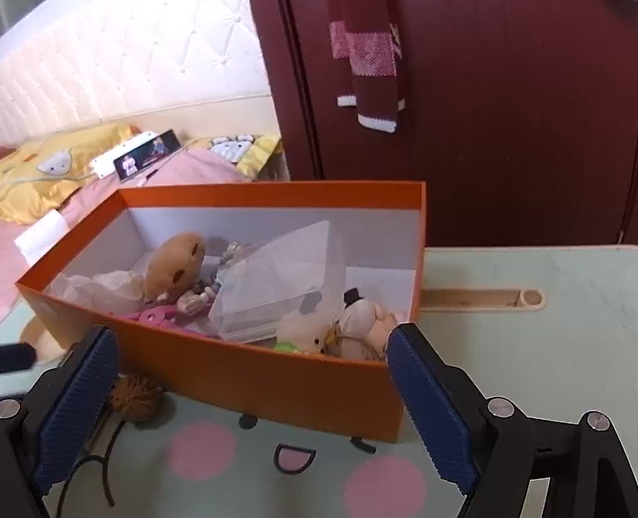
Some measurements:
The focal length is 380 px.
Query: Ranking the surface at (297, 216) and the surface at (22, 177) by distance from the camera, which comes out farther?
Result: the surface at (22, 177)
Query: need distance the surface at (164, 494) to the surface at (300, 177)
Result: 711mm
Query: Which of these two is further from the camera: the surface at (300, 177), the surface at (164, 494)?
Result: the surface at (300, 177)
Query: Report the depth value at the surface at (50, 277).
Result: 221mm
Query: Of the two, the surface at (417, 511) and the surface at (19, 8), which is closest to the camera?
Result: the surface at (417, 511)
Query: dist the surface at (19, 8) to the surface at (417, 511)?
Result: 1493mm
